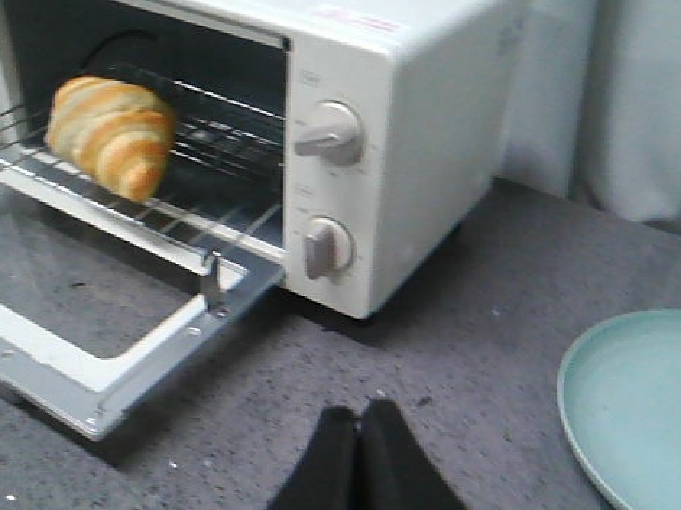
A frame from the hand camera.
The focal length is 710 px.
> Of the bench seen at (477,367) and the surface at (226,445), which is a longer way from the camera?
The bench seen at (477,367).
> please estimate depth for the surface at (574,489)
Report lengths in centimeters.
39.4 centimeters.
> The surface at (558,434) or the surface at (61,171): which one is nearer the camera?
The surface at (558,434).
